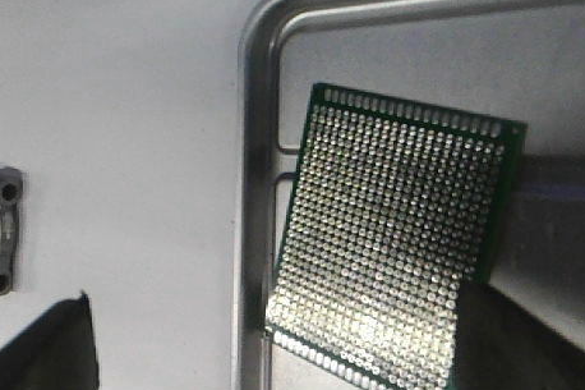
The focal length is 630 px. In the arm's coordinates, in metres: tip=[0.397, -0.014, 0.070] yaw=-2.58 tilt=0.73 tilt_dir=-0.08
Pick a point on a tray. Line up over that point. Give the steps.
Tray: at (548, 35)
Spot straight below the gripper: (412, 295)
Gap right in the image ≈ 0.035 m
Gap up in the image ≈ 0.063 m
Image right, in the arm's axes = (cos(yaw), sin(yaw)) = (cos(-2.58), sin(-2.58)) = (-0.846, -0.533)
Image up, in the arm's axes = (-sin(yaw), cos(yaw)) = (0.533, -0.846)
Move = gap right * image right + gap up * image up = 0.035 * (-0.846, -0.533) + 0.063 * (0.533, -0.846) = (0.004, -0.072) m
Goal = tip + move = (0.397, -0.014) + (0.004, -0.072) = (0.401, -0.086) m
Distance to move = sqrt(0.004^2 + (-0.072)^2) = 0.072 m
Lined up already (within 0.02 m)? 0.072 >= 0.02, so no
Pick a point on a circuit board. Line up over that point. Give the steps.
Circuit board: at (402, 182)
Spot straight below the gripper: (412, 295)
Gap right in the image ≈ -0.001 m
Gap up in the image ≈ 0.030 m
Image right, in the arm's axes = (cos(yaw), sin(yaw)) = (cos(-2.58), sin(-2.58)) = (-0.846, -0.533)
Image up, in the arm's axes = (-sin(yaw), cos(yaw)) = (0.533, -0.846)
Move = gap right * image right + gap up * image up = -0.001 * (-0.846, -0.533) + 0.030 * (0.533, -0.846) = (0.017, -0.025) m
Goal = tip + move = (0.397, -0.014) + (0.017, -0.025) = (0.414, -0.039) m
Distance to move = sqrt(0.017^2 + (-0.025)^2) = 0.030 m
Lined up already (within 0.02 m)? 0.030 >= 0.02, so no
